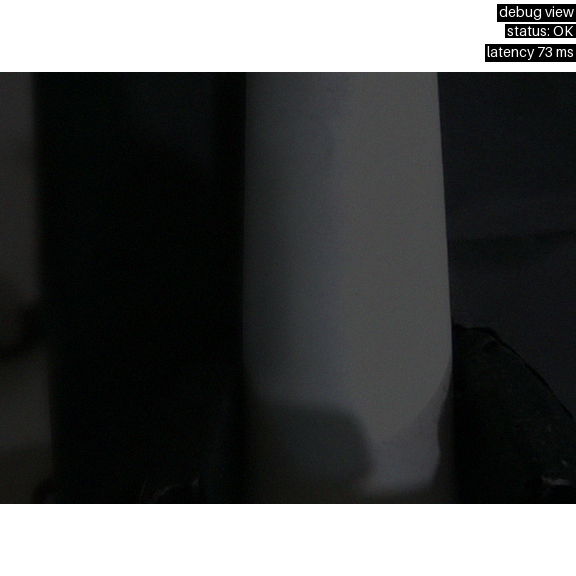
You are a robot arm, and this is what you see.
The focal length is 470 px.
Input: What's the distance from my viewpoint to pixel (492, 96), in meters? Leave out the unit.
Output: 0.120
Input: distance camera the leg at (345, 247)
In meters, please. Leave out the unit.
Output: 0.074
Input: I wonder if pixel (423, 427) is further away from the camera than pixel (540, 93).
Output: no
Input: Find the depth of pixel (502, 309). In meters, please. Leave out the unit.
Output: 0.116
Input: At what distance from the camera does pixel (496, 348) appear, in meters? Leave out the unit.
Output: 0.080
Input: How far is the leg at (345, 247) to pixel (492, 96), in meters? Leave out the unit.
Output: 0.077
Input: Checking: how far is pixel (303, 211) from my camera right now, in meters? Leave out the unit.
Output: 0.076
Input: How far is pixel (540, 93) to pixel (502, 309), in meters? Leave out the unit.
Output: 0.058
